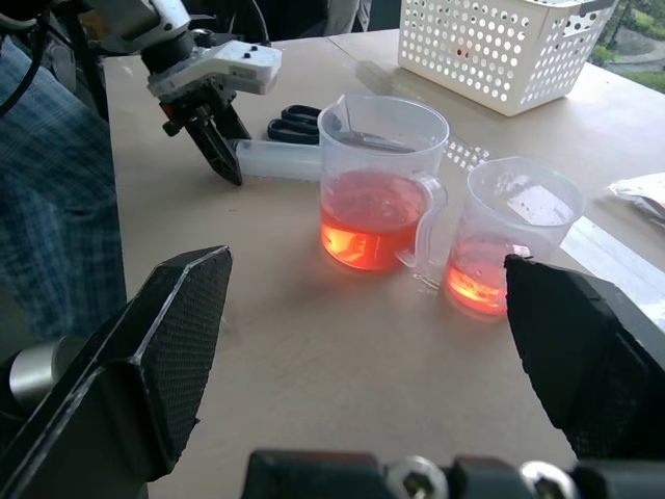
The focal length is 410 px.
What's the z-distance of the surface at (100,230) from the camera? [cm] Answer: Around 62.9 cm.
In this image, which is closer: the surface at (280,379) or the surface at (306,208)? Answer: the surface at (280,379)
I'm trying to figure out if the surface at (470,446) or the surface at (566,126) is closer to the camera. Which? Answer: The surface at (470,446) is in front.
